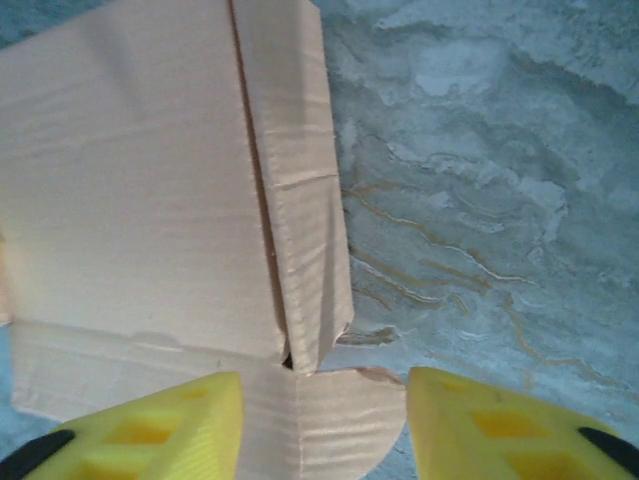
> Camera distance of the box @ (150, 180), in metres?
0.113 metres, roughly.
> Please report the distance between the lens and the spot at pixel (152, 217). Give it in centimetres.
Close to 11.6 centimetres.
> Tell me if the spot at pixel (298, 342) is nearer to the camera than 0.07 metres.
No
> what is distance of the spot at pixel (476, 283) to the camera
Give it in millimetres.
Around 121 millimetres.
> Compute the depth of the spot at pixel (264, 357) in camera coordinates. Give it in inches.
The spot at pixel (264, 357) sits about 4.3 inches away.
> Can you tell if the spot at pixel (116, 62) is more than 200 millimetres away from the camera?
No
